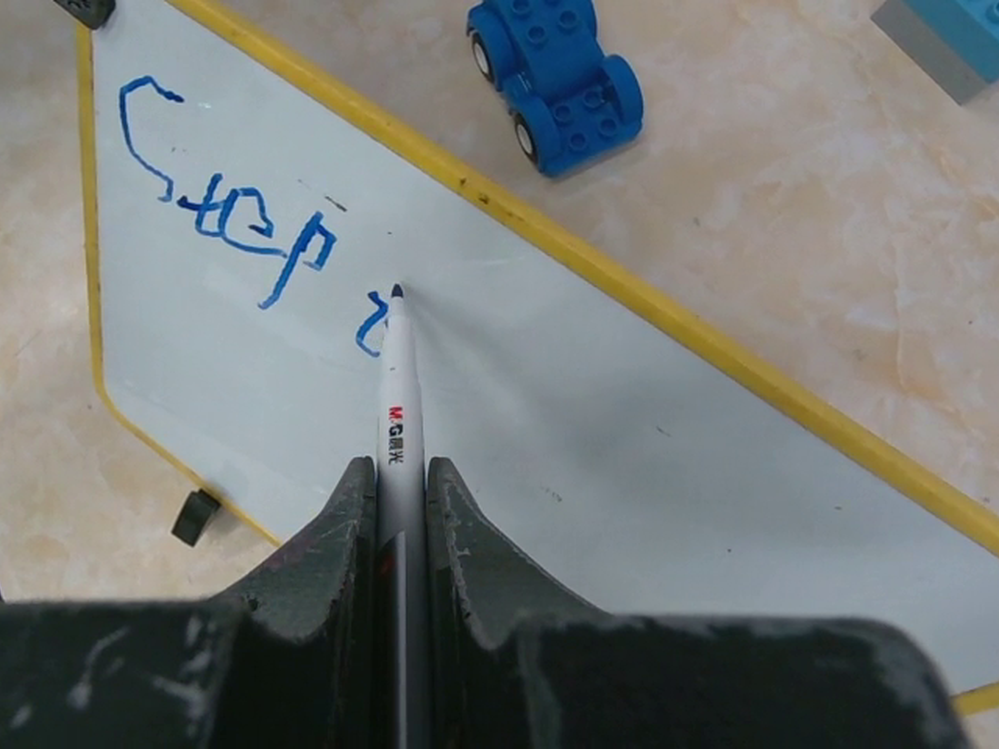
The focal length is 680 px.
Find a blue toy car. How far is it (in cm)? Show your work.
Position in the image: (570, 89)
Edge pixels: (505, 98), (600, 47)
Apparent size = sqrt((600 - 505)**2 + (98 - 47)**2) = 108 px
Actual size ~ 4.9 cm
Depth = focal length * actual size / apparent size = 680 * 4.9 / 108 = 30.9 cm
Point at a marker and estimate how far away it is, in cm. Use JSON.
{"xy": [400, 453], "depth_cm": 13.9}
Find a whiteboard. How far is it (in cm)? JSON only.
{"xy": [676, 498], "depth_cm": 17.8}
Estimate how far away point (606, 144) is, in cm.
32.5
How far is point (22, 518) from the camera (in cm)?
34.4
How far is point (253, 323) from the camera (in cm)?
22.7
